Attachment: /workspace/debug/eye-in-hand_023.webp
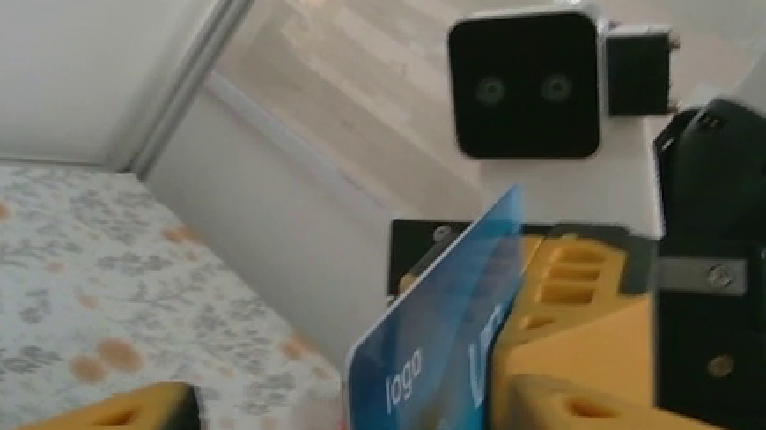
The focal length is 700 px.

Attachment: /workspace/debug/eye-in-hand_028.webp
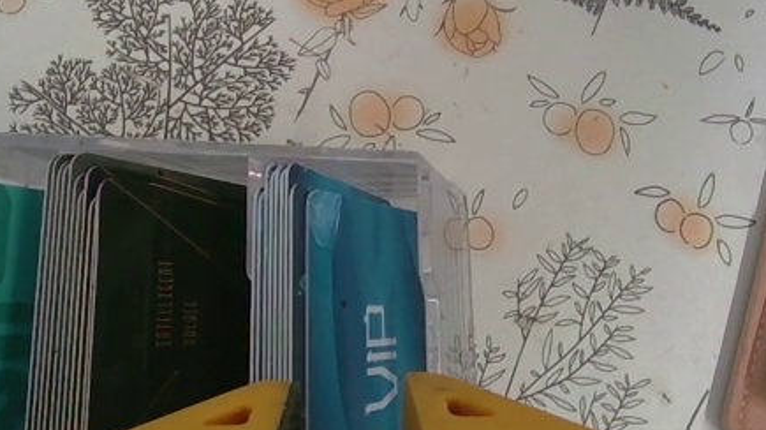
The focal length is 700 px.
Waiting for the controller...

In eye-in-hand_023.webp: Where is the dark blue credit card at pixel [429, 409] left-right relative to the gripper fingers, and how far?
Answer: 0.4 inches right or so.
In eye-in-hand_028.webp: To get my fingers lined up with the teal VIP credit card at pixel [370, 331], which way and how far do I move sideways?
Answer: Close to 0.2 inches right.
